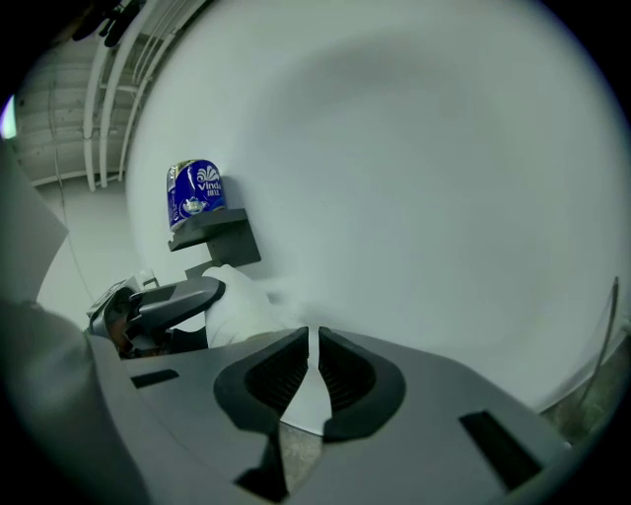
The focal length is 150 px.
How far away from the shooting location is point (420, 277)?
0.16 m

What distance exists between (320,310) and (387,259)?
0.430 feet

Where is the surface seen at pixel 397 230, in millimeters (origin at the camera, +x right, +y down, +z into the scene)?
(96, -27, 160)

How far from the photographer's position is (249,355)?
2.46 inches

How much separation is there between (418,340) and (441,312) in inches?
2.31

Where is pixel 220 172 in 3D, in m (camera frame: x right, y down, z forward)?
(-0.187, -0.160, 0.244)

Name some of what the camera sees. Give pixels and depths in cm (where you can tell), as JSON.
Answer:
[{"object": "holder", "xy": [215, 235]}, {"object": "blue-wrapped roll", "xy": [196, 193], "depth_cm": 17.8}, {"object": "paper", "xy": [239, 306]}]

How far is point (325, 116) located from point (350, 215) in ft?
0.44

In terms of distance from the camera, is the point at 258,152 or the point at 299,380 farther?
the point at 258,152

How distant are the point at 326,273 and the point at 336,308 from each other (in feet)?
0.19

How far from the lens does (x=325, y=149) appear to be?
0.17 metres

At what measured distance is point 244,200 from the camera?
0.780 ft

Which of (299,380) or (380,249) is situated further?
(380,249)

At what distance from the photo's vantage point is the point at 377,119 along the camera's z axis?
0.13 meters

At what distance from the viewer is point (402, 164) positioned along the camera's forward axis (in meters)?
0.14

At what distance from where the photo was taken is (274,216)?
22.2 centimetres

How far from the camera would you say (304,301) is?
0.24 metres

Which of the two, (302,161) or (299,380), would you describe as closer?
(299,380)
